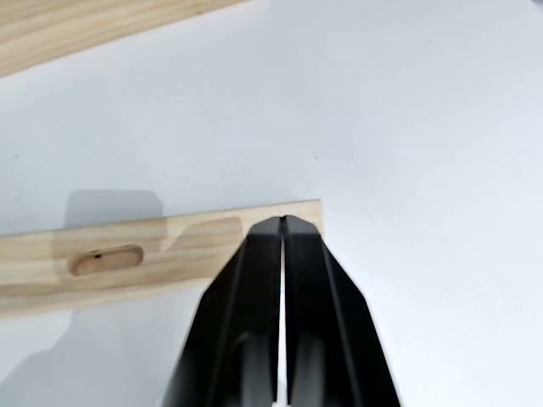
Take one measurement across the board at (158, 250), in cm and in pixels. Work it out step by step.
True span ~ 3.8 cm
Endpoints: (155, 219), (164, 290)
Span in the image = sqrt((164 - 155)**2 + (290 - 219)**2) = 72 px
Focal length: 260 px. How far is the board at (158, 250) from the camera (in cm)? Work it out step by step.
Distance = focal length * true span / span in the image = 260 * 3.8 / 72 = 13.7 cm
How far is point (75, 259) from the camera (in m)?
0.135
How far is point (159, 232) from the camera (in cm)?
14.1
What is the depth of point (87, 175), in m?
0.147
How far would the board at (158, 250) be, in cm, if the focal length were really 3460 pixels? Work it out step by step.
Distance = focal length * true span / span in the image = 3460 * 3.8 / 72 = 182.6 cm
